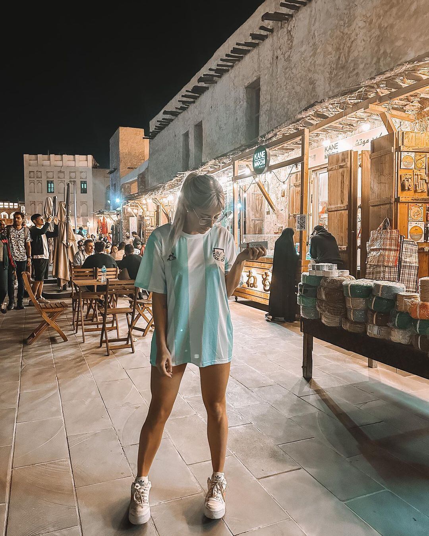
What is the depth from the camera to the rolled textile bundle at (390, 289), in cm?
320.5
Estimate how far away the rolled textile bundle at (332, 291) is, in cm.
380.5
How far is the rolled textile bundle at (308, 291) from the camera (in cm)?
414.5
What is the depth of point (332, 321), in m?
3.82
